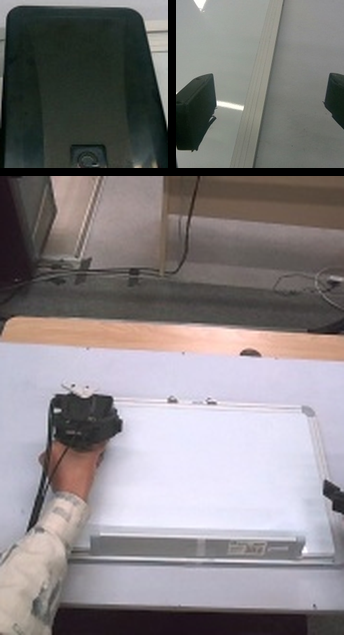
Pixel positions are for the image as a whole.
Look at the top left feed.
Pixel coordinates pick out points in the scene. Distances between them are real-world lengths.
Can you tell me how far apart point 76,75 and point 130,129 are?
0.070 ft

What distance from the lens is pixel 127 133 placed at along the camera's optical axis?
0.083 meters

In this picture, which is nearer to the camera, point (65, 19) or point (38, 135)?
point (38, 135)

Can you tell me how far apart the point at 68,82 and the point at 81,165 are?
24 mm

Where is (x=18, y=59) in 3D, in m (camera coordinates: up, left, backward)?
(0.007, 0.019, -0.092)

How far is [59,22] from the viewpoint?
10.1cm

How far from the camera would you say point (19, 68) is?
0.297ft

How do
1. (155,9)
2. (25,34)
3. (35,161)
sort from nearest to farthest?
(35,161) < (25,34) < (155,9)

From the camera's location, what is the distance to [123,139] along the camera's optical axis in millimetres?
82

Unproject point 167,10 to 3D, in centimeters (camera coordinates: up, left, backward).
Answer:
(3.9, -4.4, -17.4)

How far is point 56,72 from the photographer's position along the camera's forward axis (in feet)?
0.298

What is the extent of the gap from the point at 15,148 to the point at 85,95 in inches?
0.94

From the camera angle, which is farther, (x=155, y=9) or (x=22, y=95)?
(x=155, y=9)

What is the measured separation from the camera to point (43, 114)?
0.274ft

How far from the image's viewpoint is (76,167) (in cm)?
7.7

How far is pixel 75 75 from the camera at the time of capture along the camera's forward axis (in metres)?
0.091
